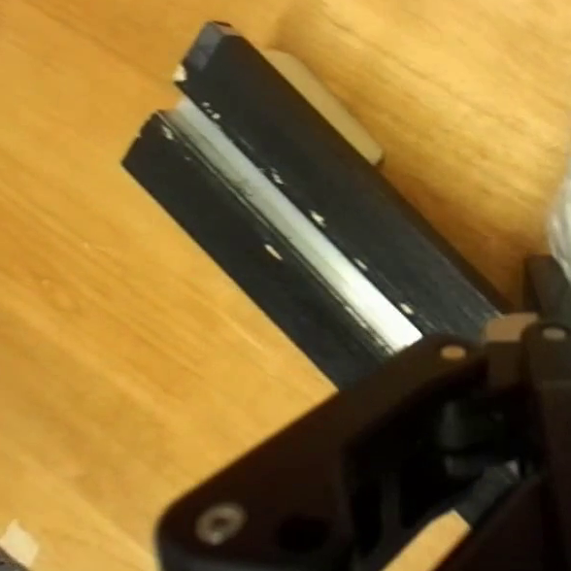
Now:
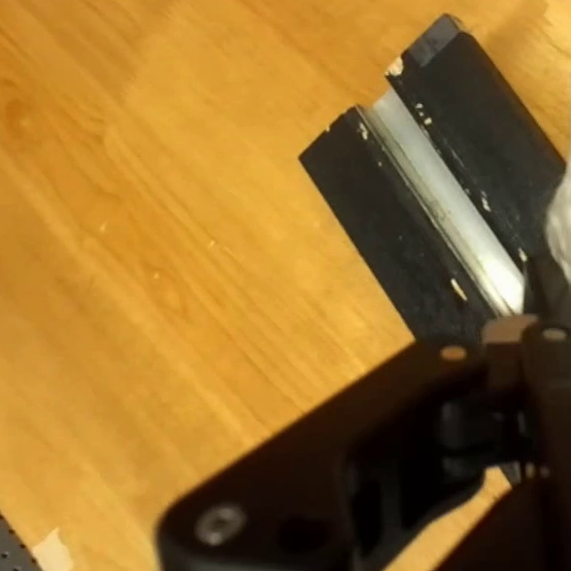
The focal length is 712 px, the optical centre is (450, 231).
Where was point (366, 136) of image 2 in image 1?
[171, 136]
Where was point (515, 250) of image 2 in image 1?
[307, 211]
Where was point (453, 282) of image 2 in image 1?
[268, 246]
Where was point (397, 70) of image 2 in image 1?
[181, 76]
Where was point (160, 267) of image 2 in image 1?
[46, 273]
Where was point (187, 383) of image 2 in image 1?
[95, 369]
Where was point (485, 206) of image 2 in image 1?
[277, 180]
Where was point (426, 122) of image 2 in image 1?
[216, 118]
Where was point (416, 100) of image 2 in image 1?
[203, 100]
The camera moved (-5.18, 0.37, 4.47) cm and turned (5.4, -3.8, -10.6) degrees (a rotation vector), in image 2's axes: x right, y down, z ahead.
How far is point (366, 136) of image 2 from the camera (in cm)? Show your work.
In image 1: (171, 136)
Lens distortion: small
Without the rotation = (171, 136) rotated by (-5.4, 3.8, 10.6) degrees = (242, 161)
Disparity in x = 242 - 366 = -124 px
Pixels from centre = 242 - 450 = -208 px
Depth = (focal length · move right - pixels from centre · move ahead) / disparity = (712 · (-5.18) - (-208) · 4.47) / (-124) = (-3688.16 - (-929.76)) / (-124) = -2758.4 / (-124) = 22.2 cm
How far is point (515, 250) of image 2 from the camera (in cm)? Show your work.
In image 1: (307, 211)
Lens distortion: small
Without the rotation = (307, 211) rotated by (-5.4, 3.8, 10.6) degrees = (355, 256)
Disparity in x = 355 - 515 = -160 px
Pixels from centre = 355 - 450 = -95 px
Depth = (focal length · move right - pixels from centre · move ahead) / disparity = (712 · (-5.18) - (-95) · 4.47) / (-160) = (-3688.16 - (-424.65)) / (-160) = -3263.51 / (-160) = 20.4 cm
